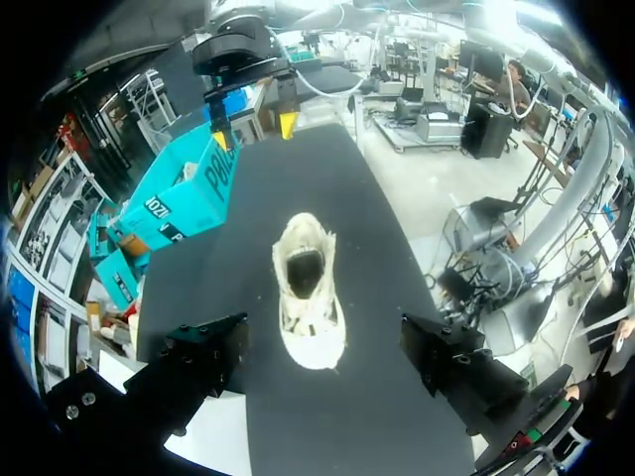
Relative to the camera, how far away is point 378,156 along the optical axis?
1710 mm

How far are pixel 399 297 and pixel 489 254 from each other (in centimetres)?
76.7

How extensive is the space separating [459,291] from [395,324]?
82.2 cm

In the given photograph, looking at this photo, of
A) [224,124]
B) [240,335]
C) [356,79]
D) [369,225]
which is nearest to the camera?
[240,335]

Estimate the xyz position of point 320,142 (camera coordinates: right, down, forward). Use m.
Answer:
(-0.008, -0.331, 0.622)

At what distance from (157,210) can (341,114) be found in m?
2.37

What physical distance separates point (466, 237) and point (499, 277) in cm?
27.9

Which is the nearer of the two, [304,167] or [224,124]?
[224,124]

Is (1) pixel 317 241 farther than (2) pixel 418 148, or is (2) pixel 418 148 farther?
(2) pixel 418 148

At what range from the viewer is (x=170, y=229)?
1.444ft

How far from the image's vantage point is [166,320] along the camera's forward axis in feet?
1.18

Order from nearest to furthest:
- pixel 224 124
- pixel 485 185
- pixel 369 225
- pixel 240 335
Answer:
pixel 240 335
pixel 224 124
pixel 369 225
pixel 485 185

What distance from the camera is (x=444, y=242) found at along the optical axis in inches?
42.37

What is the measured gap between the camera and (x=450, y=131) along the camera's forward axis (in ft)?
4.95

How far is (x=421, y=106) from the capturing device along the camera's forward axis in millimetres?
1694

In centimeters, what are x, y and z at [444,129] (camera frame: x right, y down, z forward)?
(111.5, -106.6, 149.0)

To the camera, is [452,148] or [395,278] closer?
[395,278]

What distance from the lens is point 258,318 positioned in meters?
0.34

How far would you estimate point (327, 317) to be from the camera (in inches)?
10.45

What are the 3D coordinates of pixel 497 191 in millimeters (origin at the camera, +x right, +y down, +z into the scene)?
(1536, -465, 1332)

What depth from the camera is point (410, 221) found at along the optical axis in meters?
1.28

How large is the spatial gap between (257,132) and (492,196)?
1.92m

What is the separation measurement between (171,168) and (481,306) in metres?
1.53
